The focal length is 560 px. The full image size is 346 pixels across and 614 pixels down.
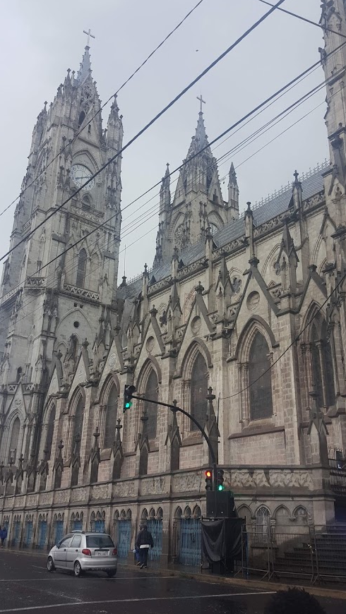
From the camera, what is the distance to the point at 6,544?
123 feet

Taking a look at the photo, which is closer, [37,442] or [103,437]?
[103,437]

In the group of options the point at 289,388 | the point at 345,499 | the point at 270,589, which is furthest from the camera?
the point at 289,388

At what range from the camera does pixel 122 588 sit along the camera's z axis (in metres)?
13.6

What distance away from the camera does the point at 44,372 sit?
45822mm

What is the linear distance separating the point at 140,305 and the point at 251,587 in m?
31.6

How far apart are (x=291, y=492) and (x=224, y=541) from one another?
2612mm

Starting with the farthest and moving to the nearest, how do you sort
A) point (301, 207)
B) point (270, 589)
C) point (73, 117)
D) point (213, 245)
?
point (73, 117) > point (213, 245) > point (301, 207) > point (270, 589)

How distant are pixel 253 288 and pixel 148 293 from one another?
1839 cm

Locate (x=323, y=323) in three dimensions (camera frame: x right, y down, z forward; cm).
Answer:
(621, 68, 2303)

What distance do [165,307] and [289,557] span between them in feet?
84.3

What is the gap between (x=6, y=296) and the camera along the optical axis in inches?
2147

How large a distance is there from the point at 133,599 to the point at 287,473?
26.6ft

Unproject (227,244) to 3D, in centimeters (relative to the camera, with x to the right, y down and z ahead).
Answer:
(361, -418, 3711)

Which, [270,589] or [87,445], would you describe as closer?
[270,589]

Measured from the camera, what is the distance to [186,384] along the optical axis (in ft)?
96.1

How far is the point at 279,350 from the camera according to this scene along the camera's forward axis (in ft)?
77.2

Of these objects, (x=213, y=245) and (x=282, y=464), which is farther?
(x=213, y=245)

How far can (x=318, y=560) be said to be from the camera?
1508cm

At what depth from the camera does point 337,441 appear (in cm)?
2019

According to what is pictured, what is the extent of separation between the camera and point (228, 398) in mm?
25541

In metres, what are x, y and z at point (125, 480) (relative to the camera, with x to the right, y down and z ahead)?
(-2.25, 8.22, 26.55)

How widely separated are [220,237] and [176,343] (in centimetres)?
1550
